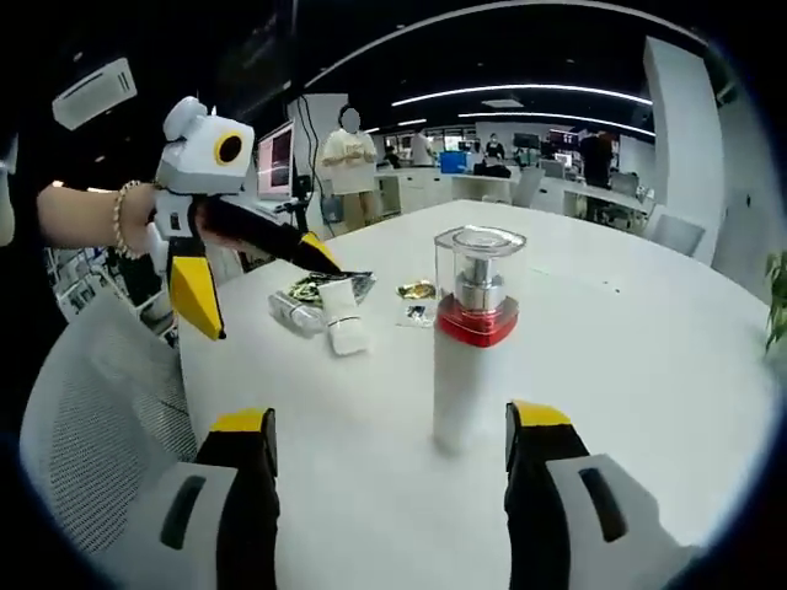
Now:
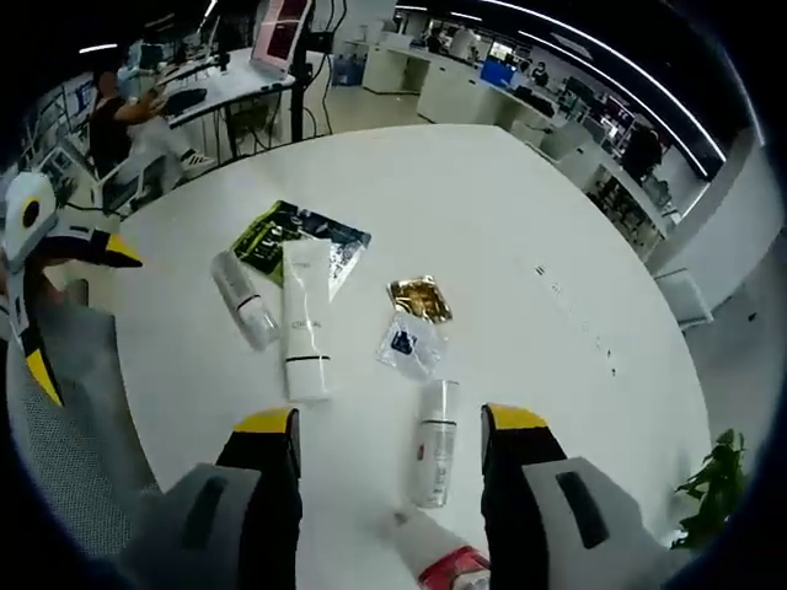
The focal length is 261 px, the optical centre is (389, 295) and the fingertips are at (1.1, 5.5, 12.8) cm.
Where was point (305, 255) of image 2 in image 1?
[334, 287]
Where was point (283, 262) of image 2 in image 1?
[320, 294]
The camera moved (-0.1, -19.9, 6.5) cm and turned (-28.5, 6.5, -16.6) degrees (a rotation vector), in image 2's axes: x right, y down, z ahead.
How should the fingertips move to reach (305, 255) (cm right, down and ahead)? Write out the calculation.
In image 1: (334, 287)
Lens distortion: small
Without the rotation = (334, 287) rotated by (28.5, -6.5, 16.6) degrees = (316, 116)
Shift in y = 116 − 255 = -139 px
Pixels from centre = 116 − 295 = -179 px
Depth = (focal length × move down − pixels from centre × move ahead) / shift = (261 × (-19.9) − (-179) × 6.5) / (-139) = (-5193.9 − (-1163.5)) / (-139) = -4030.4 / (-139) = 29.0 cm
Right of the camera ≈ -9.8 cm
Down from the camera ≈ -4.7 cm
From the fingertips = (right, down, depth) − fingertips = (-9.8, -4.7, 29.0) − (1.1, 5.5, 12.8) = (-10.9, -10.2, 16.2) cm
Would the fingertips close on that exact spot? no
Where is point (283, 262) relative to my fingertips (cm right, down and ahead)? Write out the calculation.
In image 1: (320, 294)
Lens distortion: small
Without the rotation = (320, 294) rotated by (28.5, -6.5, 16.6) degrees = (298, 120)
Shift in y = 120 − 262 = -142 px
Pixels from centre = 120 − 295 = -175 px
Depth = (focal length × move down − pixels from centre × move ahead) / shift = (261 × (-19.9) − (-175) × 6.5) / (-142) = (-5193.9 − (-1137.5)) / (-142) = -4056.4 / (-142) = 28.6 cm
Right of the camera ≈ -12.4 cm
Down from the camera ≈ -3.9 cm
From the fingertips = (right, down, depth) − fingertips = (-12.4, -3.9, 28.6) − (1.1, 5.5, 12.8) = (-13.5, -9.4, 15.8) cm
Would the fingertips close on that exact spot? no
